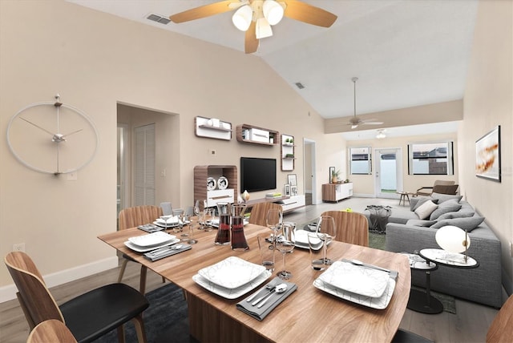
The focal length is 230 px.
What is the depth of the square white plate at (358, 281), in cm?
91.7
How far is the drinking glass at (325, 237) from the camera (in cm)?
116.7
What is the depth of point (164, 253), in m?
1.282
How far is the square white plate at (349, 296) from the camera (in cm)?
83.0
